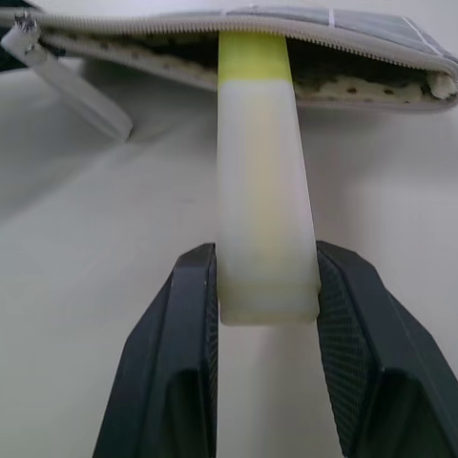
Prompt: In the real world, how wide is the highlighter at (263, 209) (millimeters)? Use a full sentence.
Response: Measured across, the highlighter at (263, 209) comes to 22 mm.

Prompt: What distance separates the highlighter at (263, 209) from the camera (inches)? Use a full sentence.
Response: From where the picture was taken, the highlighter at (263, 209) is about 3.6 in away.

